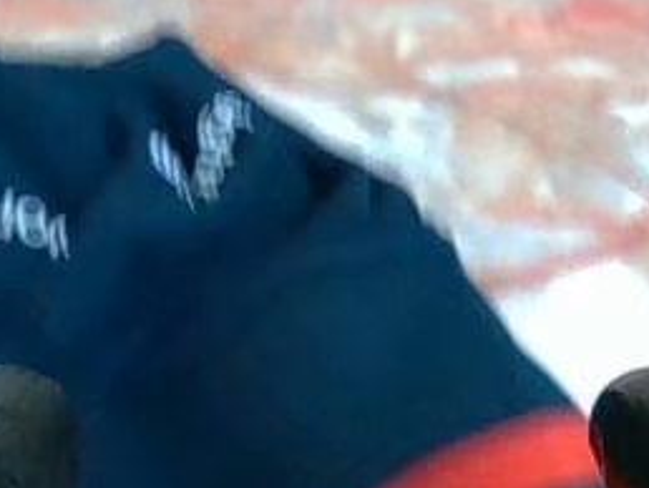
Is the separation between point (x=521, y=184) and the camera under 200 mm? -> no
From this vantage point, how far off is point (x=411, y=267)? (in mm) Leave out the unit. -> 213
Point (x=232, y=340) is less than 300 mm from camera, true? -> yes
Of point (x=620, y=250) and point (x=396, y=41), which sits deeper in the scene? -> point (x=396, y=41)
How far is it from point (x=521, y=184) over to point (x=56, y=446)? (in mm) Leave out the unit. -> 225
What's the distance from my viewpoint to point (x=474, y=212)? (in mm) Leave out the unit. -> 284
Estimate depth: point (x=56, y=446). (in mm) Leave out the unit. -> 89
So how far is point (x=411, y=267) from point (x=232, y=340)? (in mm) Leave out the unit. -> 41
